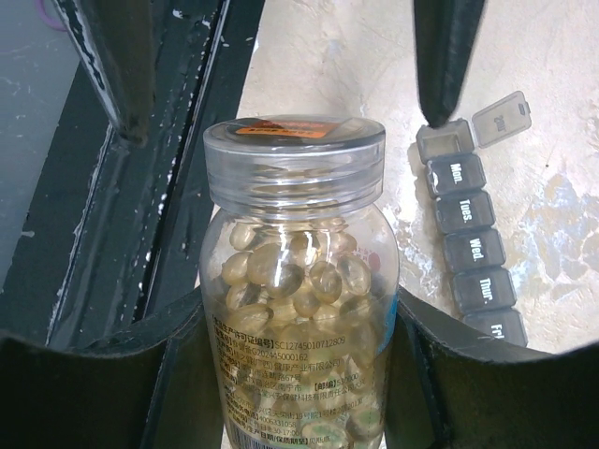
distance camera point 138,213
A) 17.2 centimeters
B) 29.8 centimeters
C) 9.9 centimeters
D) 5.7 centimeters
B)
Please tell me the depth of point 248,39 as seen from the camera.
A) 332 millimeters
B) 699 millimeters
A)
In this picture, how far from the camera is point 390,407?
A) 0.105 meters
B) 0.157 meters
A)
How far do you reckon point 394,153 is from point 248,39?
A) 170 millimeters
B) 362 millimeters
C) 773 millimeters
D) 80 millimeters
A)
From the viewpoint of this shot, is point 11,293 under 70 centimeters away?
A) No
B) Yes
B)
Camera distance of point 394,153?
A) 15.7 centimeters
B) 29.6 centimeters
B)
